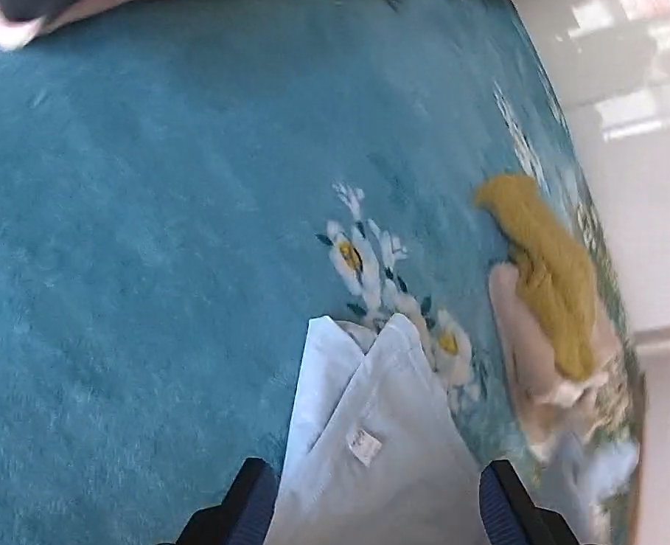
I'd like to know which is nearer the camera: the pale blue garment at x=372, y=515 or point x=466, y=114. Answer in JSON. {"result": "pale blue garment at x=372, y=515"}
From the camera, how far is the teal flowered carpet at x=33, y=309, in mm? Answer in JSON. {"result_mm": 164}
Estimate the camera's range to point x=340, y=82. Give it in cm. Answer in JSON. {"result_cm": 38}
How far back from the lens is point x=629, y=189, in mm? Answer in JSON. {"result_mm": 1412}
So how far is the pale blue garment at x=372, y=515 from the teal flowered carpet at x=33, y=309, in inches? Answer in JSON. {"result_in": 9}
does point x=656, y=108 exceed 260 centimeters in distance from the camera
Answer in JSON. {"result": false}
